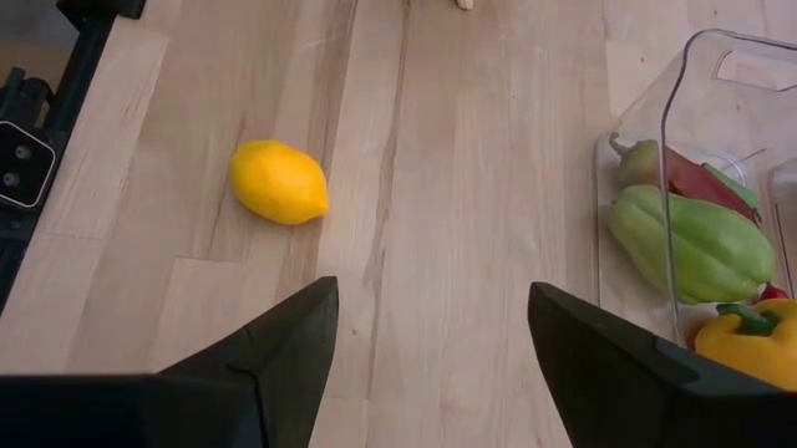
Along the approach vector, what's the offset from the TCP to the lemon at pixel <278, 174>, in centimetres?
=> 14.9
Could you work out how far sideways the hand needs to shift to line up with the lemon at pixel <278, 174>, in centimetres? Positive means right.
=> -8.7
